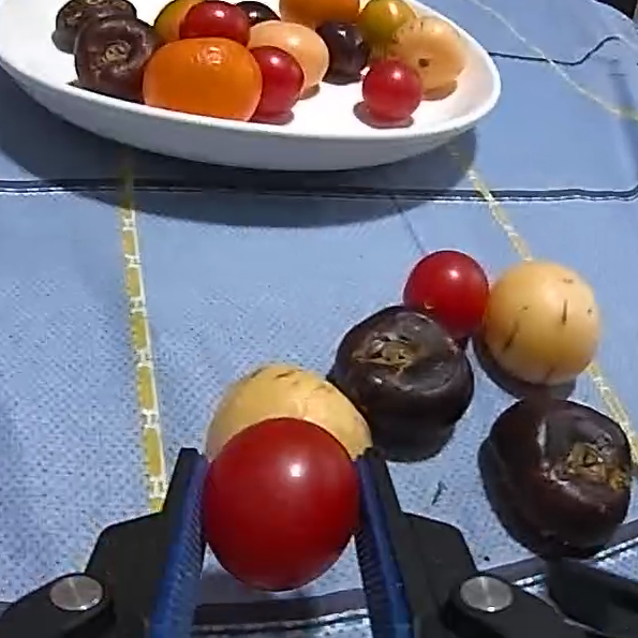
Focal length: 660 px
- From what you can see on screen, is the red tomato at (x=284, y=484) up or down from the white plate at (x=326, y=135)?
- down
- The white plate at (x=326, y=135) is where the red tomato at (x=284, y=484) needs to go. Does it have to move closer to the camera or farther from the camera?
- farther
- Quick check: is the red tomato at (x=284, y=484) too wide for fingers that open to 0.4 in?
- yep
